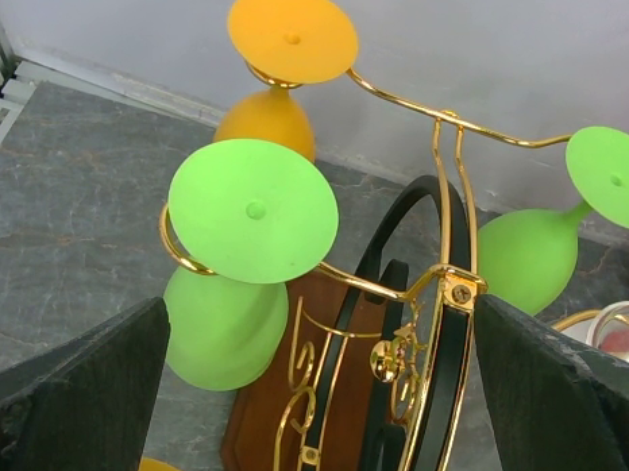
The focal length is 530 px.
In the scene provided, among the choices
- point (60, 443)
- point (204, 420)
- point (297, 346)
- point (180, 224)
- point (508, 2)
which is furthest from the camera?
point (297, 346)

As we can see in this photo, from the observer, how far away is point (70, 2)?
0.52 meters

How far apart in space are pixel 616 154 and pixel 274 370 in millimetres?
316

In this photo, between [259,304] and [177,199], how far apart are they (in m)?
0.08

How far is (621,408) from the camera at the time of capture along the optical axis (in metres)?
0.07

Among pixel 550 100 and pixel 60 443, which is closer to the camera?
pixel 60 443

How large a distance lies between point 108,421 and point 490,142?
0.49 metres

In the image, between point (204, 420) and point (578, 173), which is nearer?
point (578, 173)

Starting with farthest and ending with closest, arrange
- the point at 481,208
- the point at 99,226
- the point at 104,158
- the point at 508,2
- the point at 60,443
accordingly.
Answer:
1. the point at 481,208
2. the point at 104,158
3. the point at 99,226
4. the point at 508,2
5. the point at 60,443

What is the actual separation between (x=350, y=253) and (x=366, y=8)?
9.29 inches

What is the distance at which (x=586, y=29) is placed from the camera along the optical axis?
40.5cm

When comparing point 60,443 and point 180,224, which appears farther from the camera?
point 180,224

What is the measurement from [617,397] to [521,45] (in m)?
0.41

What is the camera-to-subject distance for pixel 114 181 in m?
0.54

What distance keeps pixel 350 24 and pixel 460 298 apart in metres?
0.19

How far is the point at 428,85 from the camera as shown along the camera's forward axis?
19.23 inches

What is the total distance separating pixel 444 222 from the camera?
24.4 cm

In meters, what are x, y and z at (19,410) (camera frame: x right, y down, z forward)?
(-0.044, 0.026, 0.078)

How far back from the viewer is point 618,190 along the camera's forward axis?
308mm

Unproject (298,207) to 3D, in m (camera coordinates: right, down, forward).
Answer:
(-0.007, -0.013, 0.238)

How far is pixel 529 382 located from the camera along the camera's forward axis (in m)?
0.11

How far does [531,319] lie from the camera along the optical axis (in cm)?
12.1

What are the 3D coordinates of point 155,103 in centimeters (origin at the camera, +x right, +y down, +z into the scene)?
(-17.7, -14.7, 59.1)
